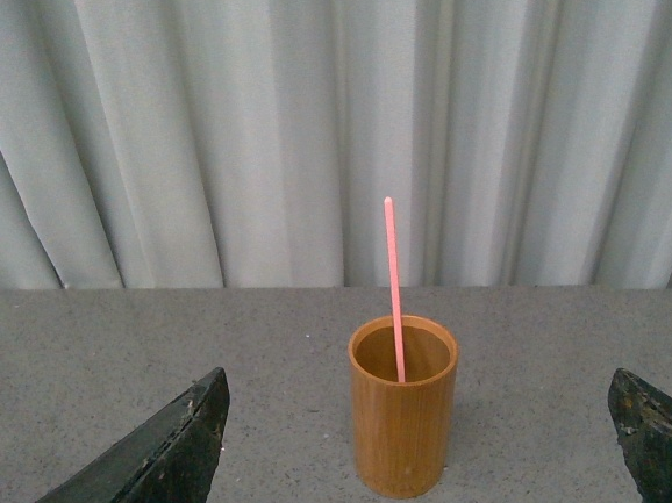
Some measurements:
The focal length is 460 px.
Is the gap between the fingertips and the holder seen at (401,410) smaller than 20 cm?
nope
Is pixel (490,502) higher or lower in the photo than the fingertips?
Pixel (490,502) is lower in the photo.
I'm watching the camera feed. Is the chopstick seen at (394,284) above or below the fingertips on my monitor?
The chopstick seen at (394,284) appears above the fingertips in the image.
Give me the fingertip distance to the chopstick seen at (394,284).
Something like 27.7 cm.
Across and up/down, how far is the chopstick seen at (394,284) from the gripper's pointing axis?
Shift 0.9 cm right and 12.4 cm down.
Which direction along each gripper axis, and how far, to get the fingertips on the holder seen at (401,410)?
Go 1.2 cm right, 17.9 cm down and 16.2 cm forward.
